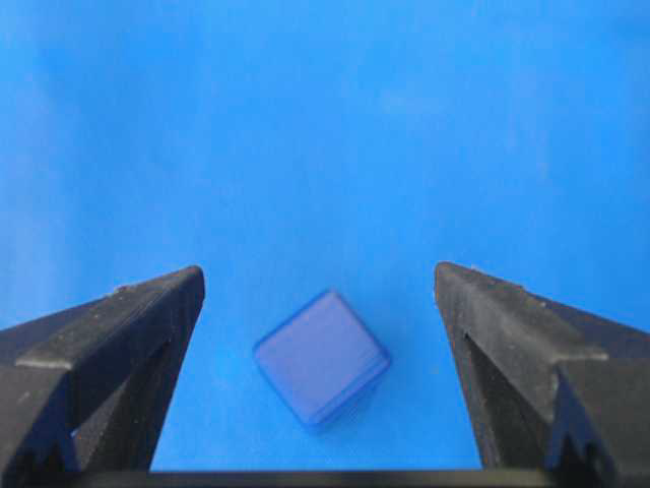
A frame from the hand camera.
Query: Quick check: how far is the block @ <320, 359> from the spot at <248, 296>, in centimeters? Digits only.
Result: 6.9
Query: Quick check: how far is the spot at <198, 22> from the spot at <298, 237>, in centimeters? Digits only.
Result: 12.6
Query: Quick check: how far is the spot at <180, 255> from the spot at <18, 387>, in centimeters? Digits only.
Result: 21.5
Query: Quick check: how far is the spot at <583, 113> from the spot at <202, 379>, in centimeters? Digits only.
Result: 22.1
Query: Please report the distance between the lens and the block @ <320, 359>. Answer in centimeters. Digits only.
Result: 23.2
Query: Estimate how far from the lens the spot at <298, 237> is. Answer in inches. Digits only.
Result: 11.8
